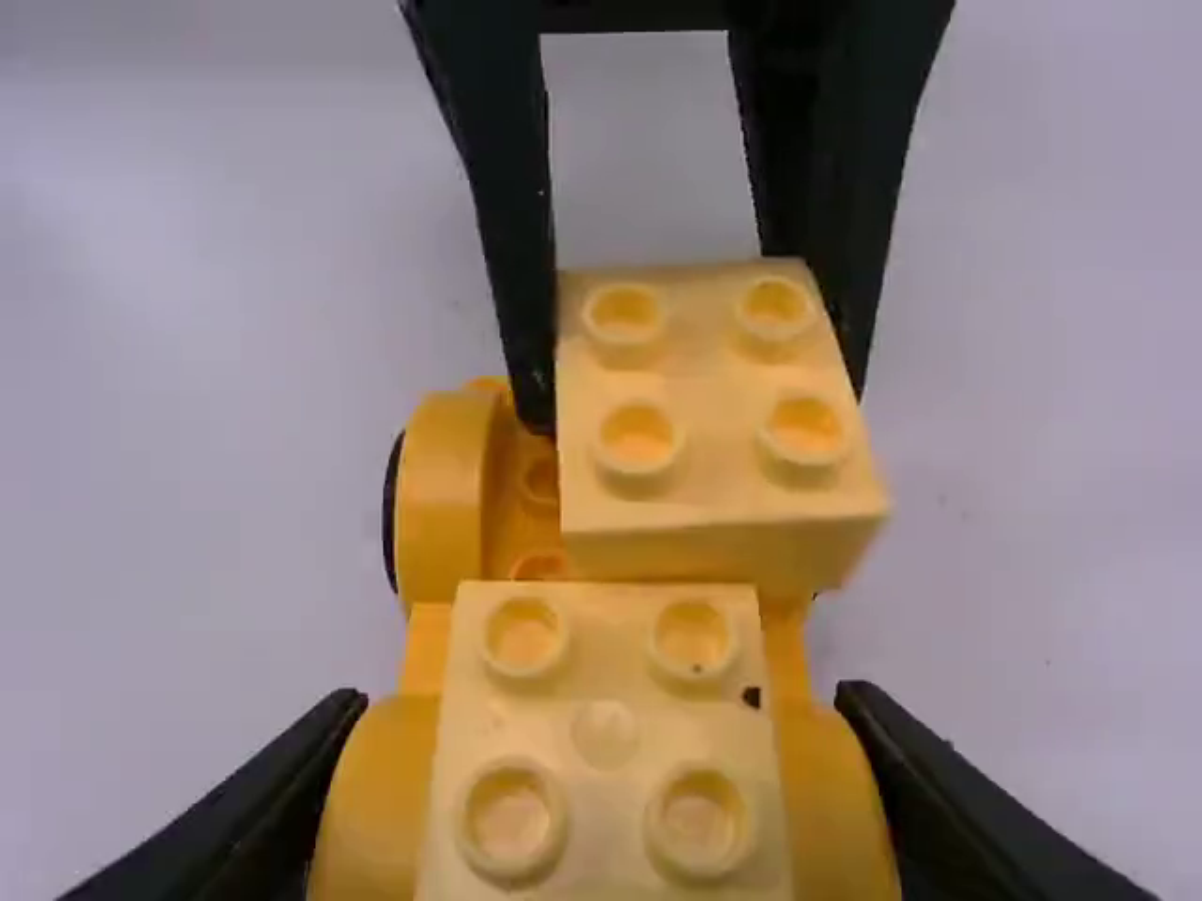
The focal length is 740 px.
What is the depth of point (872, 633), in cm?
11.8
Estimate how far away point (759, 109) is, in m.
0.113
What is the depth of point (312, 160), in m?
0.196
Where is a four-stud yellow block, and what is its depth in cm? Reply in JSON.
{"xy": [710, 404], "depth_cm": 8.2}
